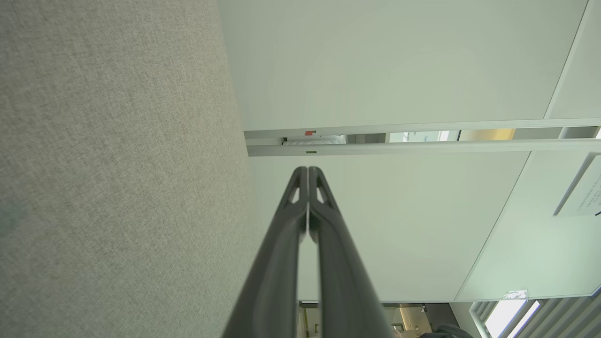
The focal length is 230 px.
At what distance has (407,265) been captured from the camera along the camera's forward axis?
40.60 inches

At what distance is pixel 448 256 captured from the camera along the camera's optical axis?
988mm

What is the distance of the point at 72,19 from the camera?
0.422 feet

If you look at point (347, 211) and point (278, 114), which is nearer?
point (278, 114)

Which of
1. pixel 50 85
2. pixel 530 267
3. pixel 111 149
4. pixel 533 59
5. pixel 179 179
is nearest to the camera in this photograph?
pixel 50 85

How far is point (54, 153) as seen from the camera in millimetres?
122

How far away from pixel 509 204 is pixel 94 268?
118.8 centimetres

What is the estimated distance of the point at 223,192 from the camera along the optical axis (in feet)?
1.068

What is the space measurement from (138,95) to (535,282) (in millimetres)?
1681

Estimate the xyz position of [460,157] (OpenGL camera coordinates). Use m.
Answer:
(0.541, 0.009, -0.761)

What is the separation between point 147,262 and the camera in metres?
0.185

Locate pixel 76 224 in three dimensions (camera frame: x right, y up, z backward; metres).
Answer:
(-0.137, -0.039, -0.133)

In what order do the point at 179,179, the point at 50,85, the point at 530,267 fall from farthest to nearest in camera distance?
the point at 530,267
the point at 179,179
the point at 50,85

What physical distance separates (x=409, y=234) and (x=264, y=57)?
2.838 ft

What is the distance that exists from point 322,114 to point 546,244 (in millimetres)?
1136

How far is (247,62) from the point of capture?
64.9 centimetres

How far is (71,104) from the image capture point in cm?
13.0

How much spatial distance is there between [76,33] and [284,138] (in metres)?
0.646

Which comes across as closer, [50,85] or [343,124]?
[50,85]

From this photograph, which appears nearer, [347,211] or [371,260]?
[347,211]

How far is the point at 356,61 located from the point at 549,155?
2.479 ft

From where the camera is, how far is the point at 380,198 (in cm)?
86.0

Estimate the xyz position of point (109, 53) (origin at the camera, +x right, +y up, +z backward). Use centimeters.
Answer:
(-13.4, 7.5, -15.4)
